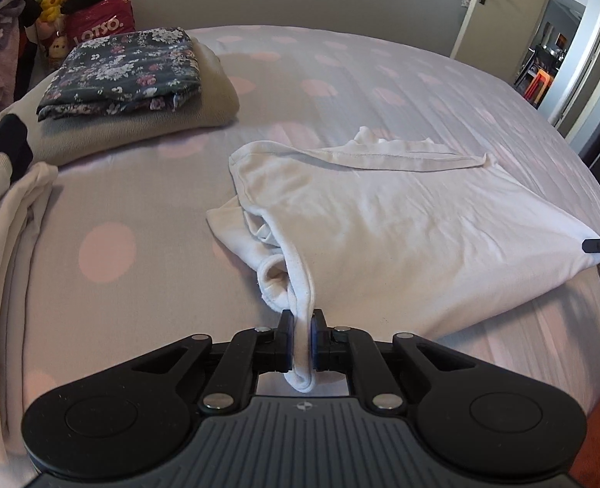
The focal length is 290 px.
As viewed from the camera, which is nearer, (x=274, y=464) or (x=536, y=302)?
(x=274, y=464)

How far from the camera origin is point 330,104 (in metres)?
0.438

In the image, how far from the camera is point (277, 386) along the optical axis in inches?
7.61

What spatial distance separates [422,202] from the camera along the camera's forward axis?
30.3 centimetres

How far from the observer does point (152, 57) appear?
12.66 inches

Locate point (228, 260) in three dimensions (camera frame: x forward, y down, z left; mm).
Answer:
(257, 15, 66)

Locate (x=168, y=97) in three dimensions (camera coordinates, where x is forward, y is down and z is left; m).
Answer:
(0.287, -0.176, 0.159)

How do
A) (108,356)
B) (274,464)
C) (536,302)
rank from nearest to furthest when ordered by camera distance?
(274,464) → (108,356) → (536,302)

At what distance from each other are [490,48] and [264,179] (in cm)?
211.2

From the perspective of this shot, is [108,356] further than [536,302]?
No

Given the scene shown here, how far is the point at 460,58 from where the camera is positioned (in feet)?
4.553

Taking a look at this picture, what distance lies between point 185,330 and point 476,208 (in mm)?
349

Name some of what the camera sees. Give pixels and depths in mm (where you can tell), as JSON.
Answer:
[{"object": "white cotton T-shirt", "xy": [379, 238]}, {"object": "beige fleece", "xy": [215, 102], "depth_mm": 333}]

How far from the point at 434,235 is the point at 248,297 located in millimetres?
193

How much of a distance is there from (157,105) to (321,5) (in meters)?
1.507

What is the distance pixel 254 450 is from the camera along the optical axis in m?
0.045

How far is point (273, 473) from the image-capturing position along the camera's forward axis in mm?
39

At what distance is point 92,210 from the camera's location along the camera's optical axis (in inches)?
10.44
